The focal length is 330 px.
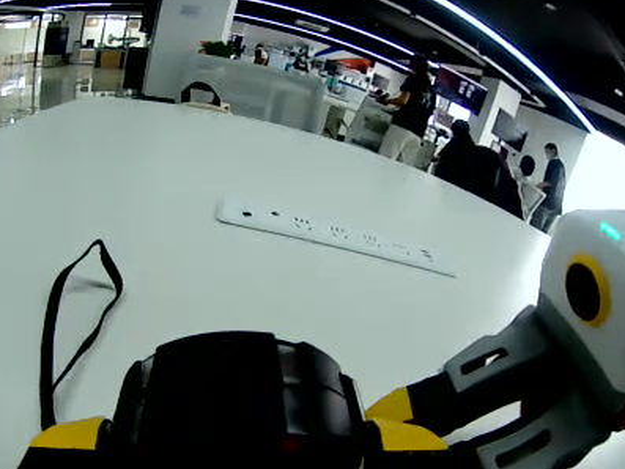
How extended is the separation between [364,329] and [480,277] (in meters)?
0.267

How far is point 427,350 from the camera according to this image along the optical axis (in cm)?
24.8

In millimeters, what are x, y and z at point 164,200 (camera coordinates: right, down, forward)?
(-149, -37, 313)

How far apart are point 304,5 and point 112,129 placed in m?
6.227

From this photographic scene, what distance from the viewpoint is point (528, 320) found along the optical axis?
0.485 ft

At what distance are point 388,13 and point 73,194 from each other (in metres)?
6.106

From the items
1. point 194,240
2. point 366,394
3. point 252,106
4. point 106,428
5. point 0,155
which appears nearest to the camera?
point 106,428

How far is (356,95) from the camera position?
500.3 centimetres

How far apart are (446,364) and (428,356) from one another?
92 mm

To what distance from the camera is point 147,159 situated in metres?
0.395

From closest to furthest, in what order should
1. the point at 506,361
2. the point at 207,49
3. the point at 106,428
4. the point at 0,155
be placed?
1. the point at 106,428
2. the point at 506,361
3. the point at 0,155
4. the point at 207,49

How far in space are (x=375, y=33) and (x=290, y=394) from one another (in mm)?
6793

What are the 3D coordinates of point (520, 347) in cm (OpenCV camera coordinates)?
(10.8, 5.2, 13.7)

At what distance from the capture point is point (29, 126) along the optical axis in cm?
41.2

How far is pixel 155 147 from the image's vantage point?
44.6 centimetres

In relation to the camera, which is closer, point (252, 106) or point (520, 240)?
point (520, 240)

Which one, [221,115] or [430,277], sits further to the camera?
[221,115]

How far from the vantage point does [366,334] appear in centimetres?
24.0

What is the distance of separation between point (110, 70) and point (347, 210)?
6100 mm

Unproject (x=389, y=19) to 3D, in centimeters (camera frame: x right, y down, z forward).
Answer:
(156.6, -389.8, 502.3)

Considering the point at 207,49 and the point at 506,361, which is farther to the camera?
the point at 207,49

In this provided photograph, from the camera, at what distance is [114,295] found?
18.4 cm

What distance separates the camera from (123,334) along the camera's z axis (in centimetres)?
16.3
